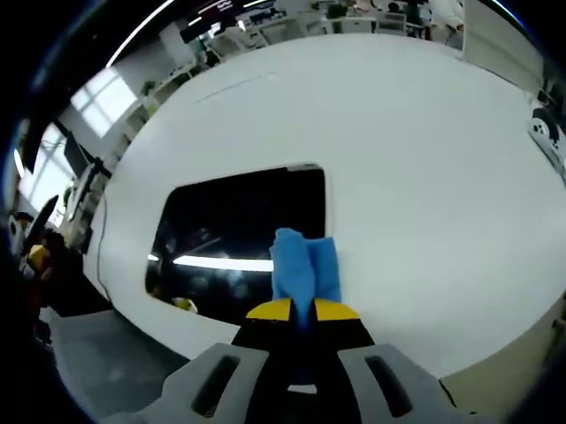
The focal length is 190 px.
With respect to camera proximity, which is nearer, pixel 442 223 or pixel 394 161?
pixel 442 223

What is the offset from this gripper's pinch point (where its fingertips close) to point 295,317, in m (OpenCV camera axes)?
(-0.010, 0.001, -0.034)

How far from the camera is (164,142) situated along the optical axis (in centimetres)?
36.8

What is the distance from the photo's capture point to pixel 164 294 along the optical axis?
0.532 feet

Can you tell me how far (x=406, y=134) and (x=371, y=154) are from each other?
6.2 cm

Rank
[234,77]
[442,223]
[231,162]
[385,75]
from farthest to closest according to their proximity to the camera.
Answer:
1. [234,77]
2. [385,75]
3. [231,162]
4. [442,223]

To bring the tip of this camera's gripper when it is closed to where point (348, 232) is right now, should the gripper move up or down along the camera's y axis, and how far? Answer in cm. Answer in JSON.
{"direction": "up", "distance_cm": 4.2}

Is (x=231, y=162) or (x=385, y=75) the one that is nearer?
(x=231, y=162)

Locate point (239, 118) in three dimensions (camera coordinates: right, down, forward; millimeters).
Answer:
(-95, -173, 288)

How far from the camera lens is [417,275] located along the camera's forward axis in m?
0.116

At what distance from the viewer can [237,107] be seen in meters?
0.317

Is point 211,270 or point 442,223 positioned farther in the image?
point 211,270

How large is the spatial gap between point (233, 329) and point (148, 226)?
0.720ft

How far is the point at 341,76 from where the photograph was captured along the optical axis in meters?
0.286

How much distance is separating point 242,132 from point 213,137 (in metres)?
0.065

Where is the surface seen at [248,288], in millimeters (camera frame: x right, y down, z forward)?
(-36, 59, 143)

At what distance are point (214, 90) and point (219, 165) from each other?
421mm

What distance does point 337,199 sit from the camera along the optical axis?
164 mm

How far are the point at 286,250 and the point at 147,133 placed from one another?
779mm

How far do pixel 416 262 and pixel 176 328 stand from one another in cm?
23.8

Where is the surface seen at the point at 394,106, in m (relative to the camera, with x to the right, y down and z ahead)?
(0.148, -0.161, 0.208)

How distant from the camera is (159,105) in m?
2.537

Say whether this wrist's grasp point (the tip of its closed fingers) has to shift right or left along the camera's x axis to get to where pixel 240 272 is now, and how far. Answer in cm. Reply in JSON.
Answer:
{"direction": "left", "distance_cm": 5.7}

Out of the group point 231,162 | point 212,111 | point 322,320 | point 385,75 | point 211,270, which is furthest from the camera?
point 212,111

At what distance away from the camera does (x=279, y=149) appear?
0.216 meters

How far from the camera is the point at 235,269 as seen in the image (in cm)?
15.4

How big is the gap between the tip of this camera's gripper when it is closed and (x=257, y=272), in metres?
0.046
